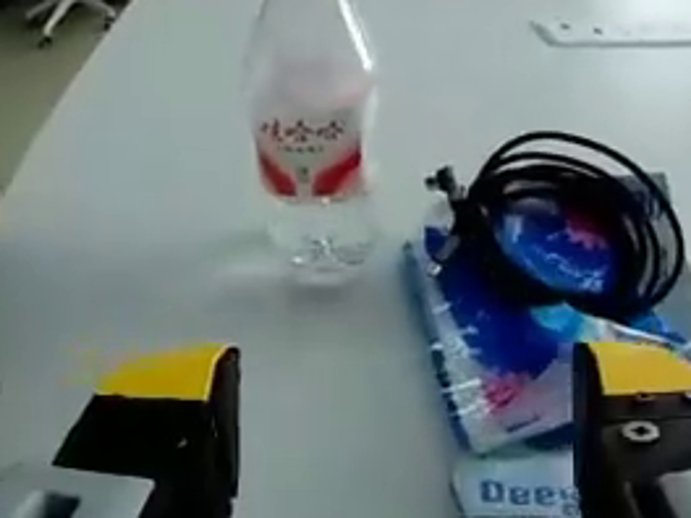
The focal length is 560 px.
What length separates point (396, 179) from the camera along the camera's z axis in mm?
344

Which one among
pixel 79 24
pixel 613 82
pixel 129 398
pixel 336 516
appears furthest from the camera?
pixel 79 24

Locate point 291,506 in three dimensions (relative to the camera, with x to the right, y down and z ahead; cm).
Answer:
(-2.3, 10.2, 21.0)

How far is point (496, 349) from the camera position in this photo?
0.229 meters

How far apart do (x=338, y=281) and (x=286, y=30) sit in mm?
138

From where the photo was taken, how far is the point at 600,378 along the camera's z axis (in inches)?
3.36

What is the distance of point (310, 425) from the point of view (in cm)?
23.5

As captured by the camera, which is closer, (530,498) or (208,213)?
(530,498)

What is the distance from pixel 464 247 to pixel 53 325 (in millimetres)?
217

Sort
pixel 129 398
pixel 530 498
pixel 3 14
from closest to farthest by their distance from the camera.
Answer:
pixel 129 398
pixel 530 498
pixel 3 14

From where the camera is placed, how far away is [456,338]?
9.46 inches

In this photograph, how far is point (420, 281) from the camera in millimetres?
268

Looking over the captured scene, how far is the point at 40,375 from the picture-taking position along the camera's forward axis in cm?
24.7

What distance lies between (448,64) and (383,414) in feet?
1.051

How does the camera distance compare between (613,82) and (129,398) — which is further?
(613,82)

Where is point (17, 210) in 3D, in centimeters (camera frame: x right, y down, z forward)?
(-22.2, -1.8, 32.9)

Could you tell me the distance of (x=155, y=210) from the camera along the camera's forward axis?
0.329 m

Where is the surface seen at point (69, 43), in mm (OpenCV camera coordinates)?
(-1287, -887, 2160)

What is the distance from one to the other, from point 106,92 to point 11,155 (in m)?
1.514

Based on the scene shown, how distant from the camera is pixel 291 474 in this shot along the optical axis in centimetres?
21.9

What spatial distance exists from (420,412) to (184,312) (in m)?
0.126

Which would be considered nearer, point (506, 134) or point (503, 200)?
point (503, 200)

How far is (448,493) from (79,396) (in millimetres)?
170
